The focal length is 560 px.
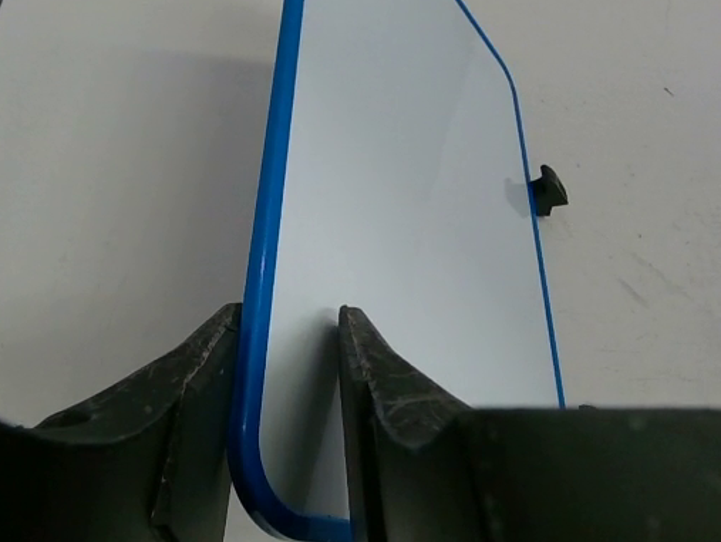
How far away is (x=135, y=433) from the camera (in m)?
0.063

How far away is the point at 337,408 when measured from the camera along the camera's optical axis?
0.466 ft

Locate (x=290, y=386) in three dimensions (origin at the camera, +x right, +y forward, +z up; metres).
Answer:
(-0.016, 0.129, -0.027)

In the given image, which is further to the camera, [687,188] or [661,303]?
[687,188]

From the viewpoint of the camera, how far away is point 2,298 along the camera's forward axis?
0.258m

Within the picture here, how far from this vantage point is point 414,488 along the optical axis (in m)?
0.052

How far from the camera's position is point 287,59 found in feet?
0.546

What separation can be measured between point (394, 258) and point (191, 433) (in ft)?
0.379

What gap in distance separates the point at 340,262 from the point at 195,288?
0.149 meters

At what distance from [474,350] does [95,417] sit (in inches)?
6.81

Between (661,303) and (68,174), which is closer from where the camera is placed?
(68,174)

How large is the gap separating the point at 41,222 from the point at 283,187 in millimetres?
199

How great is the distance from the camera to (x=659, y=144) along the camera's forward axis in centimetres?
44.0

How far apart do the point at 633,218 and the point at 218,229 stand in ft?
0.920

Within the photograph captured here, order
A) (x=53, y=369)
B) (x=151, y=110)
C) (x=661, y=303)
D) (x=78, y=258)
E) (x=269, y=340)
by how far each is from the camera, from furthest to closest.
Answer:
(x=661, y=303)
(x=151, y=110)
(x=78, y=258)
(x=53, y=369)
(x=269, y=340)

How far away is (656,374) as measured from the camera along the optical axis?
339mm

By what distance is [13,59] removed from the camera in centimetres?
32.5

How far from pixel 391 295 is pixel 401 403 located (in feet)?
0.326

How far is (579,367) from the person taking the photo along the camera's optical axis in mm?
328

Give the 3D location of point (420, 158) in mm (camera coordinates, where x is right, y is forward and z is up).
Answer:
(24, 231, 46)

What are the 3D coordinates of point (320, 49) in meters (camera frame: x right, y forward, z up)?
(-0.013, 0.185, 0.074)

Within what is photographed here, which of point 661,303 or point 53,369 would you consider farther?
point 661,303

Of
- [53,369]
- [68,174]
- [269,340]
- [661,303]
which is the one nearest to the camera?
[269,340]
